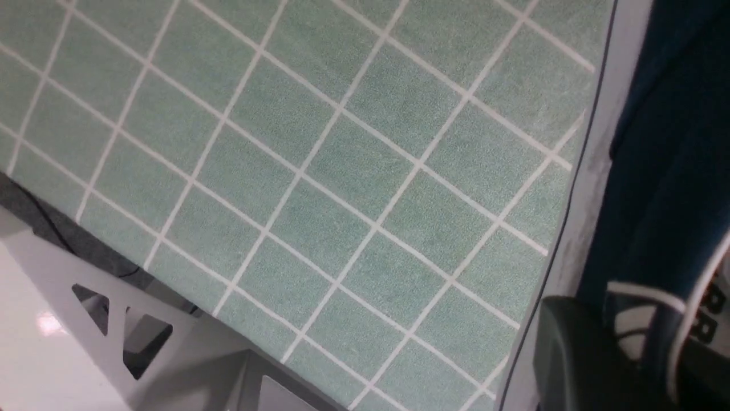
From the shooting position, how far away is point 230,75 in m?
0.26

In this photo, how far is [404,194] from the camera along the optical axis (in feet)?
0.83

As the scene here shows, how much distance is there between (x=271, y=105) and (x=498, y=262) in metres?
0.14

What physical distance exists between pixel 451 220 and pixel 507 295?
4.8 cm

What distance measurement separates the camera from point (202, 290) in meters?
0.30

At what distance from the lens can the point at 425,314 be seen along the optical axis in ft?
0.89

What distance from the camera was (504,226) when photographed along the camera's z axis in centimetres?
25.0

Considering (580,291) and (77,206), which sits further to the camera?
(77,206)

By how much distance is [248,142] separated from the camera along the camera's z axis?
0.867 ft

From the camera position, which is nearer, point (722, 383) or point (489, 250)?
point (722, 383)

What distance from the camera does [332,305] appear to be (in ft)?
0.93

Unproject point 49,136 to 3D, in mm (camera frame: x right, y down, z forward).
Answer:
(-177, -41, 290)

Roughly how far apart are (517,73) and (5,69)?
27.1 centimetres

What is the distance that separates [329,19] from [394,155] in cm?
6.9

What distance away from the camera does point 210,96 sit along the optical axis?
26.2cm

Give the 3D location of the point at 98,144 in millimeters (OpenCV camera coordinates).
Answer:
(-146, -36, 285)

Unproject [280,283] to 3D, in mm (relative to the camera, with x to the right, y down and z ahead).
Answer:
(-47, 41, 286)

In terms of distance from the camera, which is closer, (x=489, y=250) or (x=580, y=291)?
(x=580, y=291)

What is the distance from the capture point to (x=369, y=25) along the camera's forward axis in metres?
0.23

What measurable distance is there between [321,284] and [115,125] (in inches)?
5.51

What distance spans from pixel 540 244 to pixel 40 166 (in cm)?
27.7
